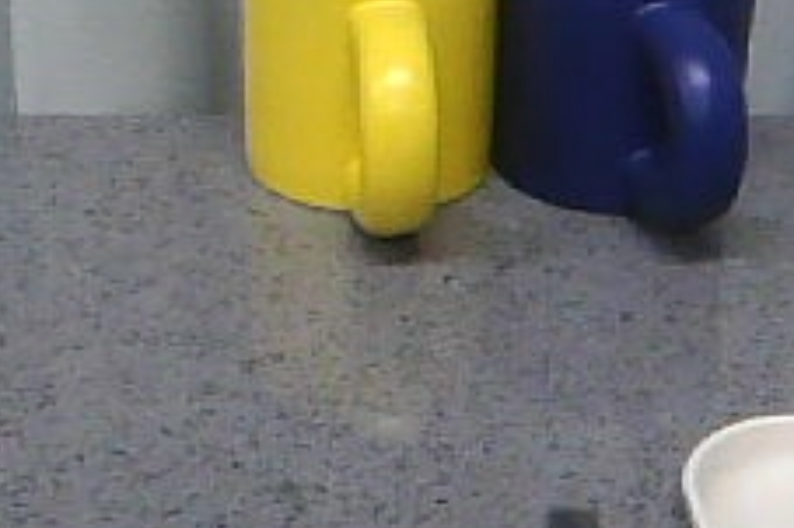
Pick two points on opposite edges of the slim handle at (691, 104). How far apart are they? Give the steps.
True span ≈ 7.2 cm
Edge pixels: (682, 230), (698, 10)
Span in pixels = √((698 − 682)² + (230 − 10)²) = 221 px
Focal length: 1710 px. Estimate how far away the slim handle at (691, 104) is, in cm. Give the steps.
Distance = focal length × true span / span in pixels = 1710 × 7.2 / 221 = 55.7 cm
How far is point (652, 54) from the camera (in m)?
0.55
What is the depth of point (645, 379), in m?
0.49
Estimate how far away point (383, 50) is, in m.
0.53
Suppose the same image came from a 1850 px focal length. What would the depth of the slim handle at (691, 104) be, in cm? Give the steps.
Distance = focal length × true span / span in pixels = 1850 × 7.2 / 221 = 60.3 cm
